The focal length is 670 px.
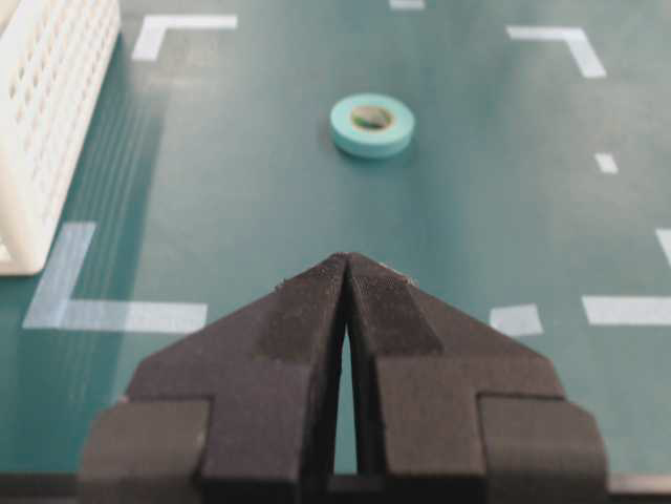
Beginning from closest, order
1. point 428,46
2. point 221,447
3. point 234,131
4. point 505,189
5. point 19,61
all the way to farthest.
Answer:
point 221,447, point 19,61, point 505,189, point 234,131, point 428,46

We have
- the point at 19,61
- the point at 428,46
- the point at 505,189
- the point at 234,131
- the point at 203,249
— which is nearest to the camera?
the point at 19,61

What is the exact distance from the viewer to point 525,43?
20.72 inches

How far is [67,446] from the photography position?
28.1 cm

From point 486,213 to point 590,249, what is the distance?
60 mm

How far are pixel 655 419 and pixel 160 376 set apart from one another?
28.6 centimetres

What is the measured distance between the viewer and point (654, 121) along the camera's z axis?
46.1 cm

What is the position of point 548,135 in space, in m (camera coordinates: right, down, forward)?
(0.150, -0.074, 0.443)

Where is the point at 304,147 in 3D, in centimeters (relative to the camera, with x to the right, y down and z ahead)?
(-1.2, -6.4, 42.5)

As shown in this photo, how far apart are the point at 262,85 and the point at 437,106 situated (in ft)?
0.406

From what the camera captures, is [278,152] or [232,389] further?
[278,152]

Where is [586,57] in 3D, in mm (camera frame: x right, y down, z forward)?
(204, -148, 515)

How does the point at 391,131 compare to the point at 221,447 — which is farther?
the point at 391,131

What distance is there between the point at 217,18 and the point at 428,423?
0.514m

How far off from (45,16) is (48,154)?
0.070 m

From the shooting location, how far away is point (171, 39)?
51.0cm

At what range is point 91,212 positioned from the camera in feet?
1.239

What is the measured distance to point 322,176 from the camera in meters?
0.406

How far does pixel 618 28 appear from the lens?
1.800 ft

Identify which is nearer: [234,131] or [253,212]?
[253,212]

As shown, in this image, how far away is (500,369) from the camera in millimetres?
79

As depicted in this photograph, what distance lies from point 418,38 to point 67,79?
273 mm

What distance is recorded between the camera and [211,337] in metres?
0.092
